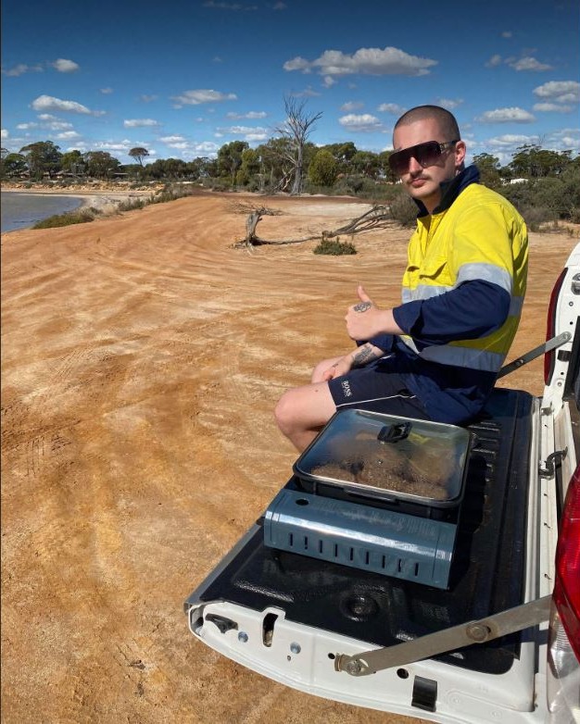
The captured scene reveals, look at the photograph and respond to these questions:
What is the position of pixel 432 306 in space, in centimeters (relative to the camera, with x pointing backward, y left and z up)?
(-207, -51, 20)

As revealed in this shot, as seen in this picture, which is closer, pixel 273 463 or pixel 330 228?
pixel 273 463

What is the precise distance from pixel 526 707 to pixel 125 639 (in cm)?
183

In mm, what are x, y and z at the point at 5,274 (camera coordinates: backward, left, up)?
(-11289, 5531, 1700)

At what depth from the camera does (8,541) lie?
10.9 ft

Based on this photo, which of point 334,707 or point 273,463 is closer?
point 334,707

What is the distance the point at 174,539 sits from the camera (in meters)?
3.30

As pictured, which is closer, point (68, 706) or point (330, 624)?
point (330, 624)

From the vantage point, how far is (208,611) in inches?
67.7

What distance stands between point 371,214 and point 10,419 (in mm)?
16629

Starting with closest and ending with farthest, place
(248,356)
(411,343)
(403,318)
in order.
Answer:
(403,318)
(411,343)
(248,356)

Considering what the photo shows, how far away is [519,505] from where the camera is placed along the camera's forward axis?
205 centimetres

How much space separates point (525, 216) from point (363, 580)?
60.3ft

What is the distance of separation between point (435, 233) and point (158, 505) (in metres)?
2.34

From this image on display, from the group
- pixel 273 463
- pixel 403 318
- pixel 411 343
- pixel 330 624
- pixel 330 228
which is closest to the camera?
pixel 330 624

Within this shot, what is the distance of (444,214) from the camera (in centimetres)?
251

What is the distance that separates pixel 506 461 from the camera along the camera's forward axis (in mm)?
2312

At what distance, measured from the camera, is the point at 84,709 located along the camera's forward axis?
7.50 ft

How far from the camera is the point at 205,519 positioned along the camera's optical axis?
3492 millimetres

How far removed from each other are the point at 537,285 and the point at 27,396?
327 inches

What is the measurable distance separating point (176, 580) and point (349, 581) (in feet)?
5.02

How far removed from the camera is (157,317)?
319 inches

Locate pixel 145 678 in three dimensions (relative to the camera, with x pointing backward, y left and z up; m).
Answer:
(-2.41, 0.60, -1.31)
